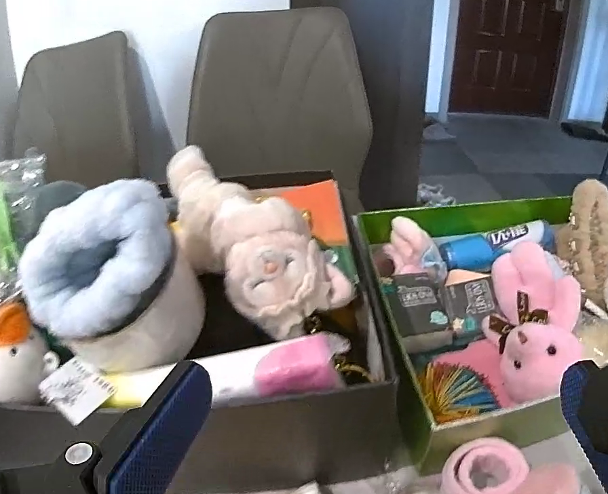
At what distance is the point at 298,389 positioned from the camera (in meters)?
0.176

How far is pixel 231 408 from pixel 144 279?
0.065 meters

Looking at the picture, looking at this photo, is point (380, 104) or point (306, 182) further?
point (380, 104)

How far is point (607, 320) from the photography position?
0.253m

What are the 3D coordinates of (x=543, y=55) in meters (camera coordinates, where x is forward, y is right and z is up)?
(2.466, 1.690, 1.417)

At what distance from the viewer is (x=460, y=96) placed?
2666mm

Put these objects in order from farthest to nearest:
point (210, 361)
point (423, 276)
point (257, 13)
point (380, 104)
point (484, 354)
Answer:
point (380, 104), point (257, 13), point (423, 276), point (484, 354), point (210, 361)

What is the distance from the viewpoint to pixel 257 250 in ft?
0.694

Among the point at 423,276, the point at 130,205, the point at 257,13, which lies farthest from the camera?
the point at 257,13

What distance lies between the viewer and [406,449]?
247mm

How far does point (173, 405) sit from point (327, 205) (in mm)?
201

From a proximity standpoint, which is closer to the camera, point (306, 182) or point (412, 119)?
point (306, 182)

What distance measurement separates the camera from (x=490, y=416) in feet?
0.630

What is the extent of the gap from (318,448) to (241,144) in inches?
36.14

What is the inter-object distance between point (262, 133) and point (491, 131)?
2019 millimetres

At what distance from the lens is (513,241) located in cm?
34.5

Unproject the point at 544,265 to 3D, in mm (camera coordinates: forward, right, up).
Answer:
(255, 164, -14)

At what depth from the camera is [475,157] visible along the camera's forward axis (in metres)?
2.186

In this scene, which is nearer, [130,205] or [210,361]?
[130,205]

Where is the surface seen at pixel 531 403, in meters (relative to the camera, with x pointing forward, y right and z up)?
(0.193, 0.120, -0.087)

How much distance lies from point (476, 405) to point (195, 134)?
0.935m

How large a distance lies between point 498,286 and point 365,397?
15.6 cm

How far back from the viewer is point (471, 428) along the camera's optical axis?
197 millimetres
